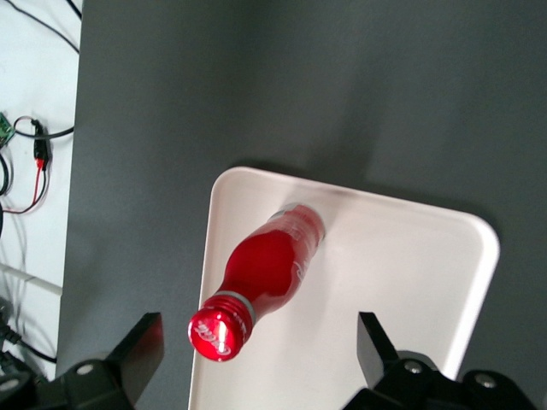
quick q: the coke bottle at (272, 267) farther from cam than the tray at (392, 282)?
No.
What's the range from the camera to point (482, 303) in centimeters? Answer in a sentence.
Seen from the camera, point (482, 303) lies at a depth of 30.0 centimeters.
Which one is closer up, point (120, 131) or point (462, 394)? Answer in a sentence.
Between point (462, 394) and point (120, 131), the nearer to the camera turns out to be point (462, 394).
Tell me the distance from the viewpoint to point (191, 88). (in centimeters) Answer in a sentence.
The depth of point (191, 88) is 33.2 centimeters.
